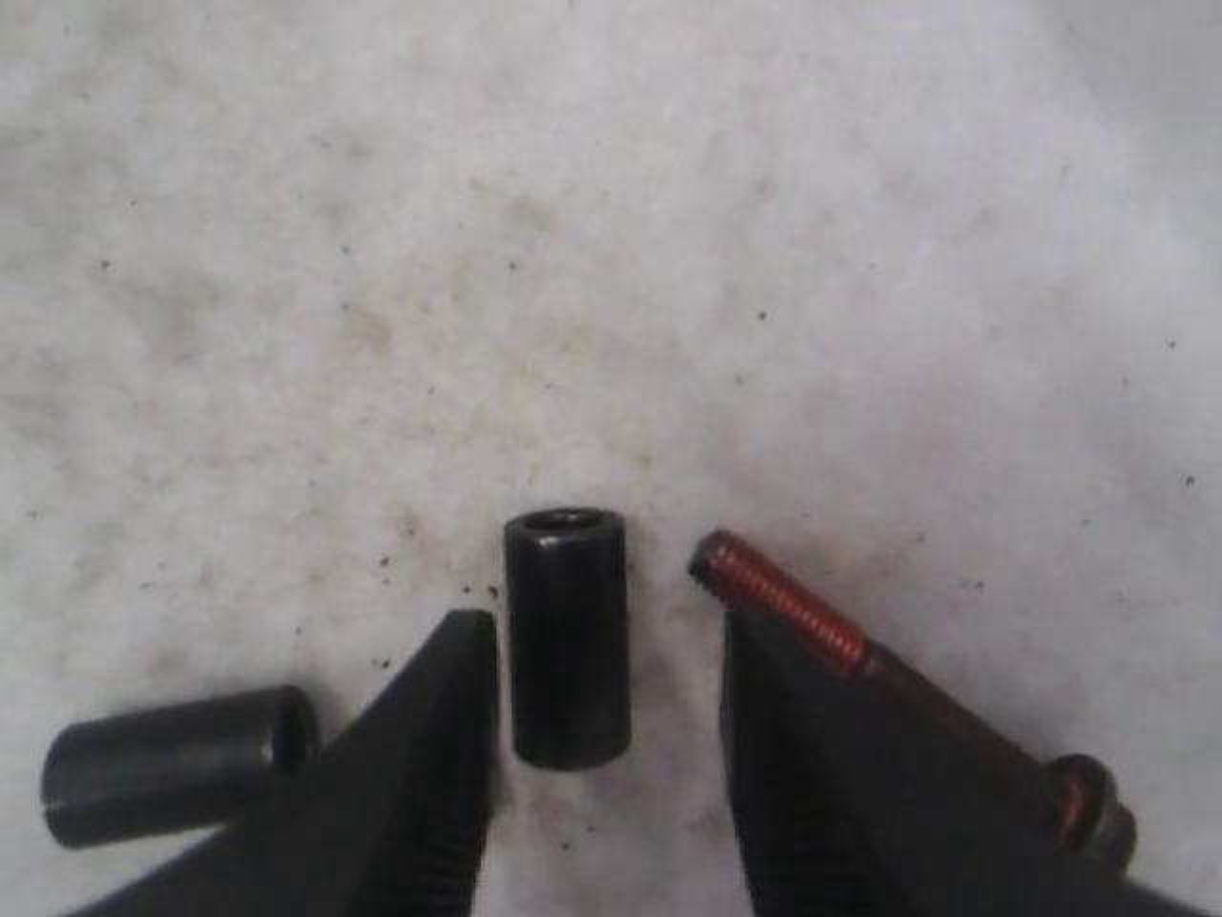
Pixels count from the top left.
**Planning a pinch grasp on the sleeve: how wide is it, in inches? Digits only.**
0.7

**Give me the longest visible dimension of the sleeve. (in inches) Digits only.**
1.5

**Next, the distance between the loose bolt at (888, 677) and the sleeve at (568, 637). (in inches) Digits only.**
1.9

